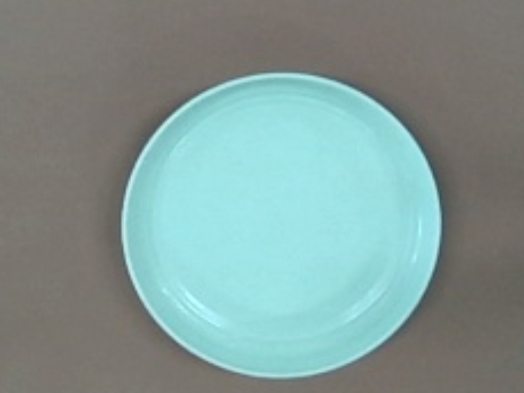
**Question:** The blue plate at (280, 231) — depth?
Options: 57.2 cm | 121.7 cm | 83.5 cm
**Answer:** 57.2 cm

**Question:** Please check if the blue plate at (280, 231)'s width goes beyond 8.4 cm.
Options: No | Yes
**Answer:** Yes

